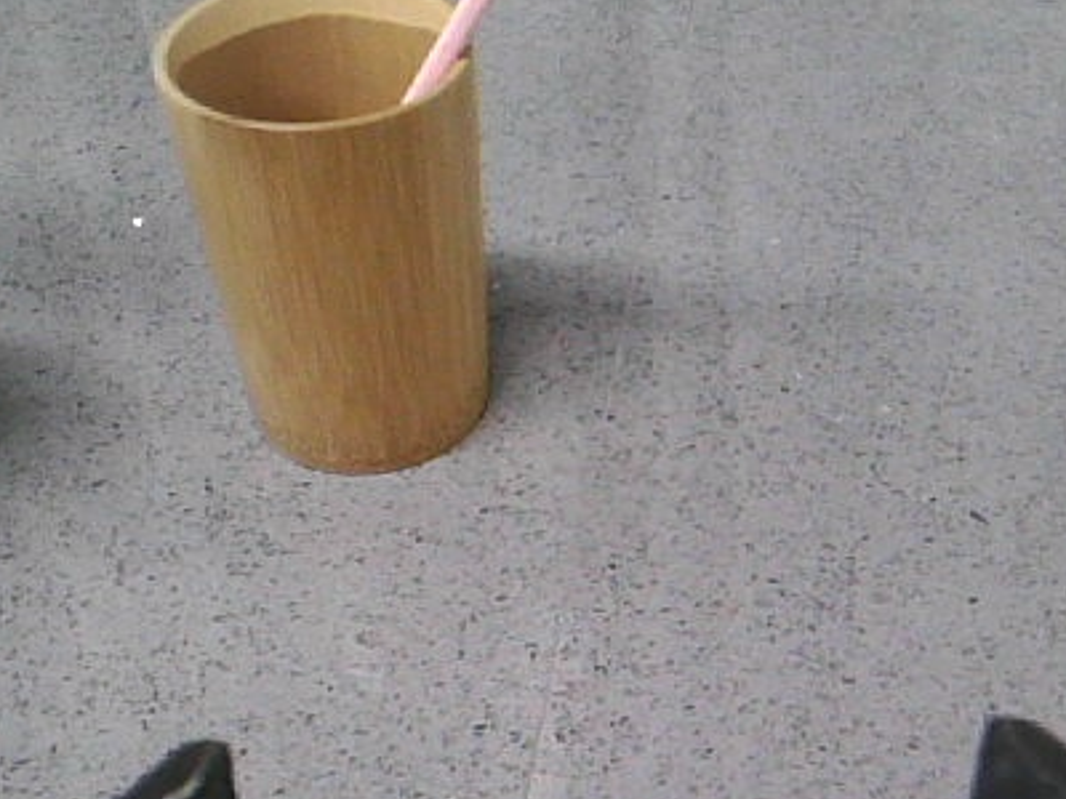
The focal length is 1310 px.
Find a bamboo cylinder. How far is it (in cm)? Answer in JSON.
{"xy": [334, 193], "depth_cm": 33.2}
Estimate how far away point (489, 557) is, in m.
0.395
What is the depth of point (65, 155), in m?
0.525
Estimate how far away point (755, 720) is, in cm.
36.1
